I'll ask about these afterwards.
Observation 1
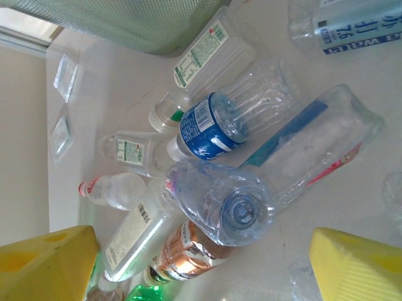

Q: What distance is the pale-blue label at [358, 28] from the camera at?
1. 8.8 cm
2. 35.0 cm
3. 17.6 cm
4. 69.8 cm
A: 3.
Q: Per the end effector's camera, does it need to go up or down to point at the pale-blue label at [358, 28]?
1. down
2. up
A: 2.
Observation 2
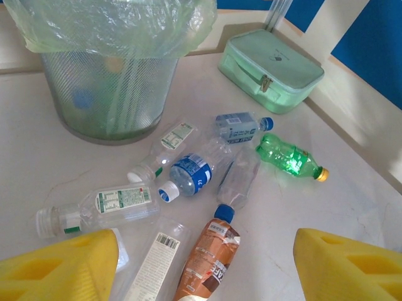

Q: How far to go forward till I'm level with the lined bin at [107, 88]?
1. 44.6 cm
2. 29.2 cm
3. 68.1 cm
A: 2.
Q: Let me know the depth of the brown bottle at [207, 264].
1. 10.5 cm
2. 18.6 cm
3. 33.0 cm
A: 3.
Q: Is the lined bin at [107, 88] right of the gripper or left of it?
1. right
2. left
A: 2.
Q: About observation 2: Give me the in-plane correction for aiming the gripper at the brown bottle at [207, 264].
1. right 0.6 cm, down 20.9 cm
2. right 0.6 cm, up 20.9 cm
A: 1.
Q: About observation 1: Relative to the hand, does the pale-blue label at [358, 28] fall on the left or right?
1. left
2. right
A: 2.
